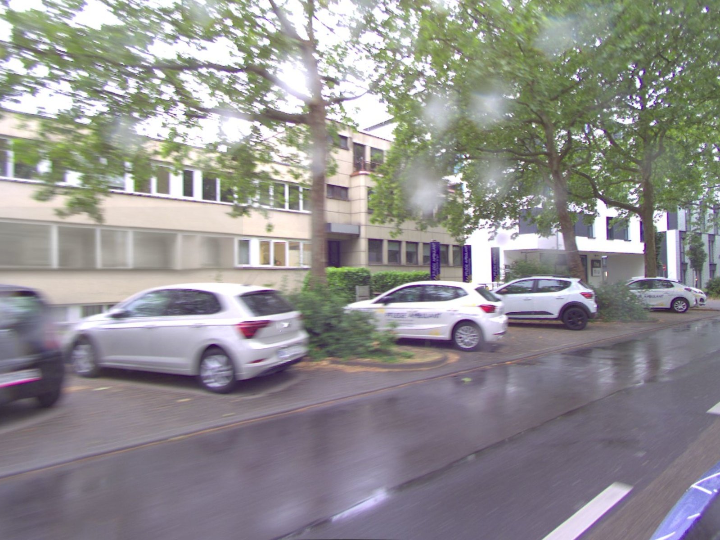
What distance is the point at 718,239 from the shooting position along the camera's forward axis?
56.6 m

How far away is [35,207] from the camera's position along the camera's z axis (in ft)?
49.9

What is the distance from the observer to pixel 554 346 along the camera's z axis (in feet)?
32.6

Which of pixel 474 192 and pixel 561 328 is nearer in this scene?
pixel 561 328

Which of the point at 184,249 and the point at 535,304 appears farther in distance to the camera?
the point at 184,249

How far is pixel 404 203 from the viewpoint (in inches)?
607

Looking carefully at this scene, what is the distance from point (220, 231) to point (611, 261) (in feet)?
150

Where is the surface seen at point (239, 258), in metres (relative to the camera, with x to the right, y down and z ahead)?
(-5.69, -0.52, 20.90)

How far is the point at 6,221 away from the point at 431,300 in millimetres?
14503

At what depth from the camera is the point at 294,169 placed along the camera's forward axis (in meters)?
13.2

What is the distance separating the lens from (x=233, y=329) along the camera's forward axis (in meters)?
5.96

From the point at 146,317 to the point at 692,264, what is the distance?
2403 inches

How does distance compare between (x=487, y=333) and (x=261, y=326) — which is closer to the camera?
(x=261, y=326)

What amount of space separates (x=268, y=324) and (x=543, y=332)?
8729mm

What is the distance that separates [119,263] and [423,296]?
1397 centimetres

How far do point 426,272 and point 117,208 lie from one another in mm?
14211

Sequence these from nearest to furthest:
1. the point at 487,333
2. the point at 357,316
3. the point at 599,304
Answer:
the point at 357,316, the point at 487,333, the point at 599,304

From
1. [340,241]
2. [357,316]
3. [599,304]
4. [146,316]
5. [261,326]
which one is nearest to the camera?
[261,326]

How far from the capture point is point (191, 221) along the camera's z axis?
19006 millimetres

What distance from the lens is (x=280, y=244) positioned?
2605 centimetres

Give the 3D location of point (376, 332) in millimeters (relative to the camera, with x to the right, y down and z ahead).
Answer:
(334, 1245, 9317)

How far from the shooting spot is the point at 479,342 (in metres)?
9.38

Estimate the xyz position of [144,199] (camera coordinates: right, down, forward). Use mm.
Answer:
(-8664, -2740, 17681)
